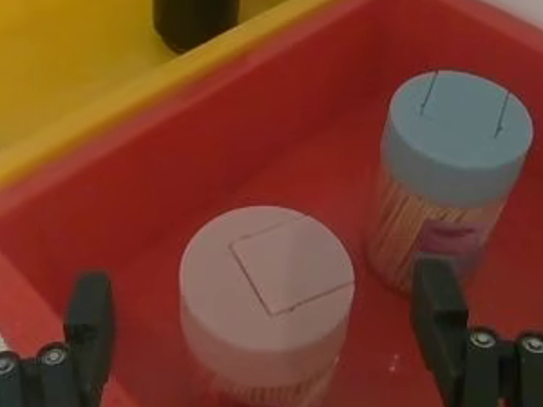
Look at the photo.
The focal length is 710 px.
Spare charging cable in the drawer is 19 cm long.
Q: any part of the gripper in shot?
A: Yes, its dark fingers show at the lower left and right.
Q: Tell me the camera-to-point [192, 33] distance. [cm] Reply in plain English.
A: 36.6 centimeters.
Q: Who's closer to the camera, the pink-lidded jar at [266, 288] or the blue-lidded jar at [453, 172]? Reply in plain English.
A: The closer one is the pink-lidded jar.
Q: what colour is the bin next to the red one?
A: yellow
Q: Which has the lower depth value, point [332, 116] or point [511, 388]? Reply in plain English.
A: Point [511, 388], it seems.
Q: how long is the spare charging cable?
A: The spare charging cable is 19 cm long.
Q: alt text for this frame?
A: Two lidded containers of toothpick-like sticks sit in a red bin between the gripper's fingers.
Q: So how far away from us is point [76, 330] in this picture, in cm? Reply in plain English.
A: Somewhere near 15.9 centimeters.
